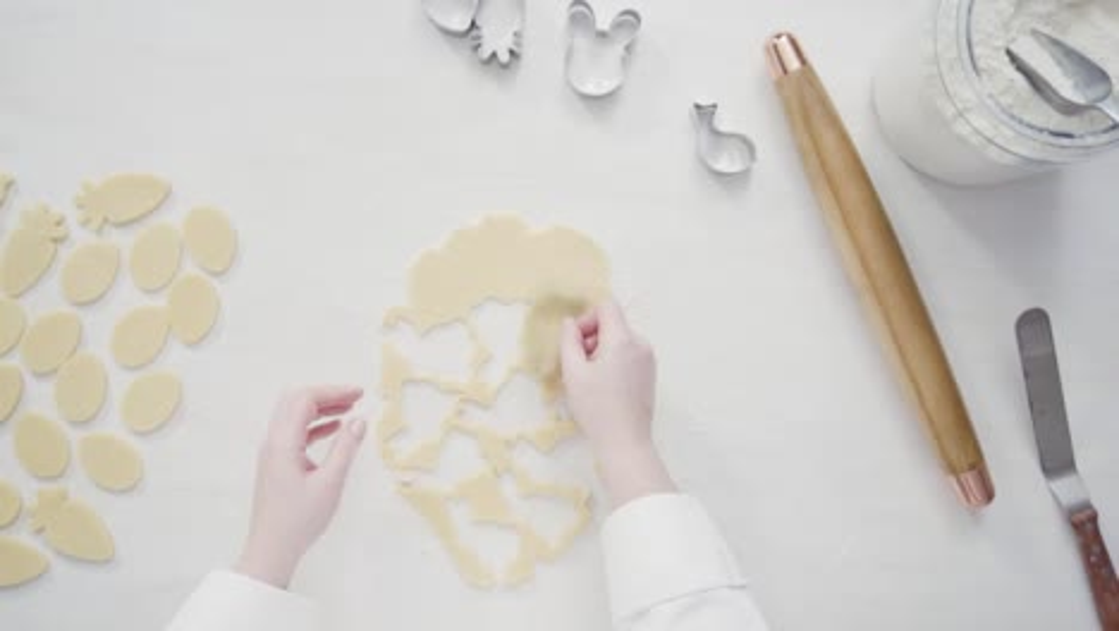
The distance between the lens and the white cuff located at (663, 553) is 95.2 cm.
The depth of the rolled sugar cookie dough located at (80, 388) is 103.6 cm.
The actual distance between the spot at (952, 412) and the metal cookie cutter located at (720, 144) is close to 34.0 cm.
